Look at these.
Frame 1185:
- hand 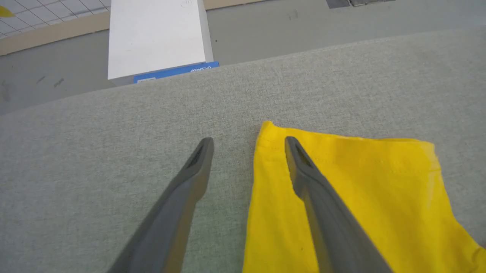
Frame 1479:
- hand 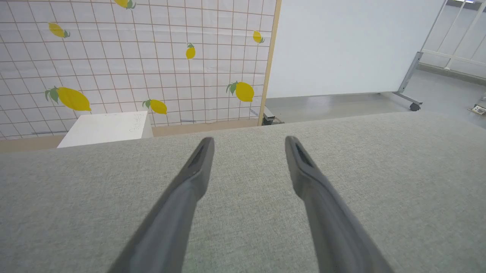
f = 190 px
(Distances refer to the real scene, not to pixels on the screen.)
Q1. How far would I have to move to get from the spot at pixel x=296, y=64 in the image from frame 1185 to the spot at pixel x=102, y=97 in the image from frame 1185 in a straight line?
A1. 8.1 inches

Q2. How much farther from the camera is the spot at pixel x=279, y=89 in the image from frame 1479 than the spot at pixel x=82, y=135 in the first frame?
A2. 33.2 inches

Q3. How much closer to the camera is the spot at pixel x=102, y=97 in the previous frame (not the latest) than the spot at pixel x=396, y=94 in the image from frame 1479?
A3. 45.4 inches

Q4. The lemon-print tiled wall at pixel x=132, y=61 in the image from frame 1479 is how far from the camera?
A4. 23.2 inches

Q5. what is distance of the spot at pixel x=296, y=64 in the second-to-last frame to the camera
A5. 7.6 inches

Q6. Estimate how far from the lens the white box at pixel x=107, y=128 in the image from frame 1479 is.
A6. 23.3 inches

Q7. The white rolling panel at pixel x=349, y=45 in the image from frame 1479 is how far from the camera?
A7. 39.3 inches

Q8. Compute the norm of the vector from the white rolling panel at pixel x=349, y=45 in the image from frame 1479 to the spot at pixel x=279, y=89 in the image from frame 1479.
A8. 17.6 inches

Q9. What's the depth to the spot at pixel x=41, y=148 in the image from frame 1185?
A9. 7.1 inches

